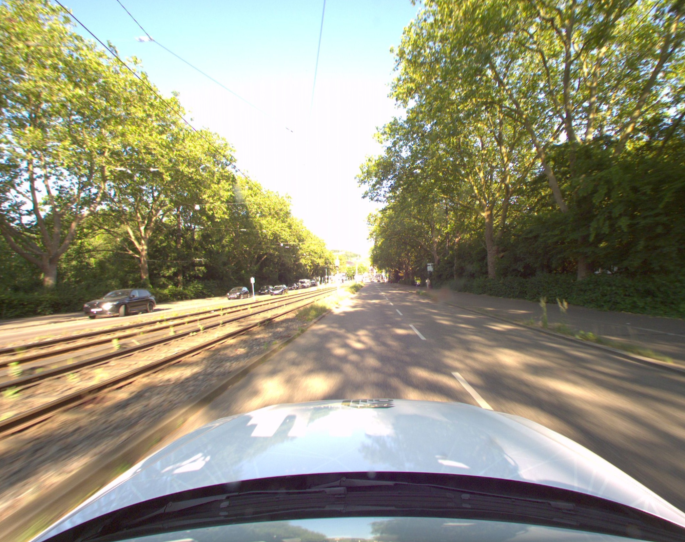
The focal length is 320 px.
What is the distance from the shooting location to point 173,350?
789 cm

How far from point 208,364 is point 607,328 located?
10.1 m

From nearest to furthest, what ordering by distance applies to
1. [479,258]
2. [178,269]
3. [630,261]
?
[630,261]
[479,258]
[178,269]

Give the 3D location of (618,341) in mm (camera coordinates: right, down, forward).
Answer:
(6232, 1561, 6732)

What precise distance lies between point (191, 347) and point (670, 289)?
566 inches

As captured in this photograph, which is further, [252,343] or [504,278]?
[504,278]

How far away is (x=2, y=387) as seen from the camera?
488 cm

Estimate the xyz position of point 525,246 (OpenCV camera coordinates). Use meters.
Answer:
(11.12, -1.46, 18.57)

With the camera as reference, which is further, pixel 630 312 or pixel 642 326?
pixel 630 312

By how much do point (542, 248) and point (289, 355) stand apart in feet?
62.9

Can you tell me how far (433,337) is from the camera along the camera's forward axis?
854 centimetres

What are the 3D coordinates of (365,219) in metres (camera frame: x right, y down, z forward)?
(3.61, -7.50, 47.18)

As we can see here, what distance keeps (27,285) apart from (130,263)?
7831mm

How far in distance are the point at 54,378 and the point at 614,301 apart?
16576mm

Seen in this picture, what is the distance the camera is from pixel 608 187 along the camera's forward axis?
32.7 feet

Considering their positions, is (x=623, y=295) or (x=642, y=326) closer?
(x=642, y=326)

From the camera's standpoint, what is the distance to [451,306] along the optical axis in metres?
18.9

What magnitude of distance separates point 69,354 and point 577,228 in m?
17.0

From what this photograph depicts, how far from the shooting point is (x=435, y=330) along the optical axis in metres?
9.76

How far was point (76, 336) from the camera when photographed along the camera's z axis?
34.7ft

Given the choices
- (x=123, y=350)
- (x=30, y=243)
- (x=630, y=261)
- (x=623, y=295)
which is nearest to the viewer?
(x=123, y=350)

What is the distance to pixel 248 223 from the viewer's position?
156ft

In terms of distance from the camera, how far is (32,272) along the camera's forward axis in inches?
1227
